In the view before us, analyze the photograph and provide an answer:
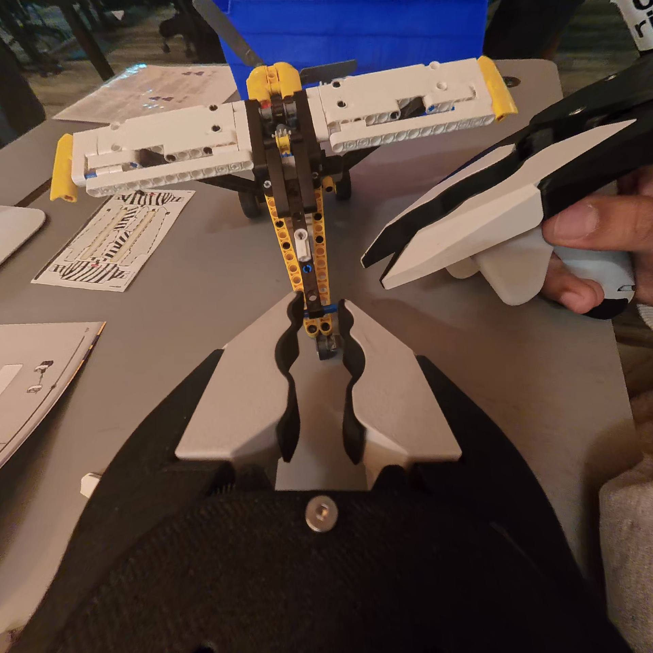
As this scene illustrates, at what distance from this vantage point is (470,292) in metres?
0.20

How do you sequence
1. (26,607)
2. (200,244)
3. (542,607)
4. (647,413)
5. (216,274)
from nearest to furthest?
1. (542,607)
2. (26,607)
3. (647,413)
4. (216,274)
5. (200,244)

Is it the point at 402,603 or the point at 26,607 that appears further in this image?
the point at 26,607

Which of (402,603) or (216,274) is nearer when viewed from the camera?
(402,603)

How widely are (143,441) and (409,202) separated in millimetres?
274

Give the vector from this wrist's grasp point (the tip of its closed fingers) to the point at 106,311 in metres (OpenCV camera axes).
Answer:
(-0.184, 0.002, 0.076)

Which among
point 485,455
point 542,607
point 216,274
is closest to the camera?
point 542,607

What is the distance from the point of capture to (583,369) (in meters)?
0.17

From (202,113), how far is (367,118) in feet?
0.35

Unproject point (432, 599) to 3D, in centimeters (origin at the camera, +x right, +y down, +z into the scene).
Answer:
(1.6, 4.1, 4.1)

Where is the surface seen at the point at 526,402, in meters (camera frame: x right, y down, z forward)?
(0.118, 0.045, 0.161)

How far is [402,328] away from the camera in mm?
194

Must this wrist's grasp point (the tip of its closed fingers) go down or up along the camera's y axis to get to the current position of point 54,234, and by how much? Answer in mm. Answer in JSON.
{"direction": "up", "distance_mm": 84}

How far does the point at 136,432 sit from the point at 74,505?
0.491ft

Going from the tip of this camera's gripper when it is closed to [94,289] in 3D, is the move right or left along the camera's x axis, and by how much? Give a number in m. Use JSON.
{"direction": "left", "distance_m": 0.206}

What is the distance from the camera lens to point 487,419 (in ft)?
0.24

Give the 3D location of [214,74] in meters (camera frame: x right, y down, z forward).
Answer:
(-0.195, -0.437, 0.477)

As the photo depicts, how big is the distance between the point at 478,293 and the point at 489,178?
0.08 m

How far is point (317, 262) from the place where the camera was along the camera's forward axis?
0.17m

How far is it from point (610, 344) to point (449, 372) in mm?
102

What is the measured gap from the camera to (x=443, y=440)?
67mm

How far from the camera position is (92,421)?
0.18 meters

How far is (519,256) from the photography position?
0.405 ft

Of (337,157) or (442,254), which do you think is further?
(337,157)

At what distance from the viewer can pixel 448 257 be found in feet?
0.38

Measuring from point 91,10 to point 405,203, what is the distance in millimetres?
6165

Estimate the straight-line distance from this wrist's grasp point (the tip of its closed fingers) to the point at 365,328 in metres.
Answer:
0.05
